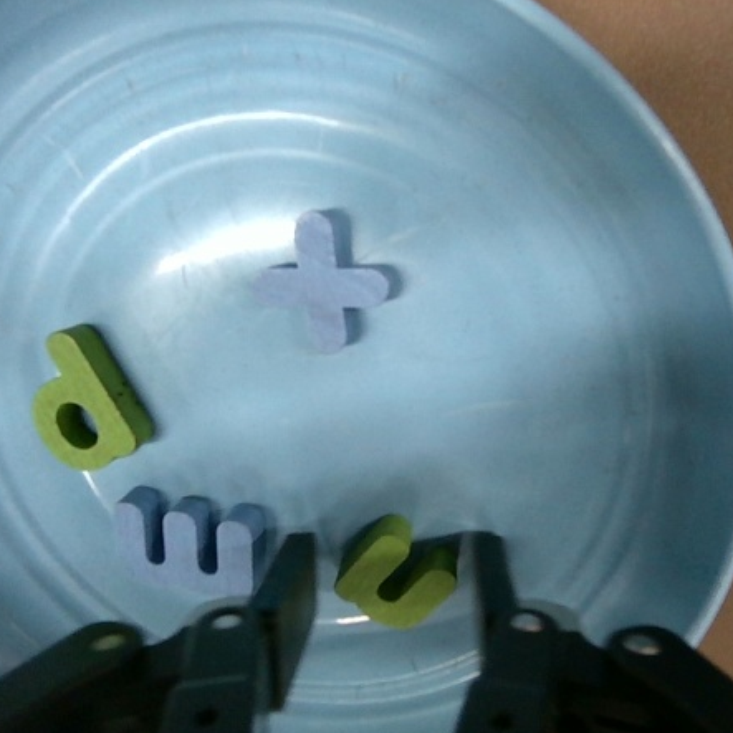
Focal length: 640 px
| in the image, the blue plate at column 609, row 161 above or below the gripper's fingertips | above |
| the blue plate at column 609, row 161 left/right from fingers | right: 4 centimeters |
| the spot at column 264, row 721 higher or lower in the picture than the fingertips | lower |
